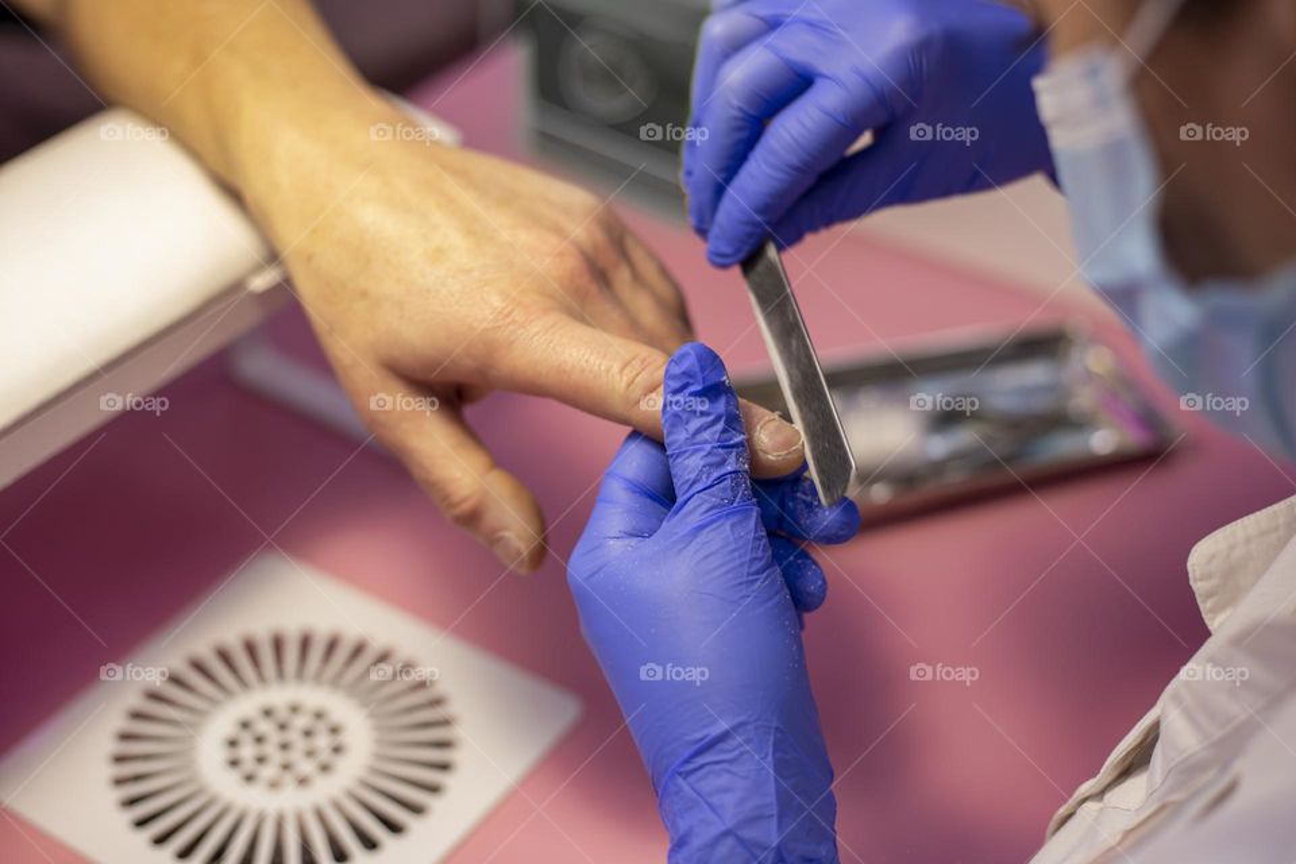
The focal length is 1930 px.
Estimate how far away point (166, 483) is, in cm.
72.6
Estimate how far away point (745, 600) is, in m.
0.560
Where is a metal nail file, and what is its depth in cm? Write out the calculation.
Location: (799, 373)
Endpoints: (759, 249), (840, 497)
Size in the image = √((840 - 759)² + (497 - 249)²) = 261 px
Physical size ≈ 8.0 cm
Depth = focal length · physical size / size in the image = 1930 · 8.0 / 261 = 59.2 cm
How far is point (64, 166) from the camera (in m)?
0.631
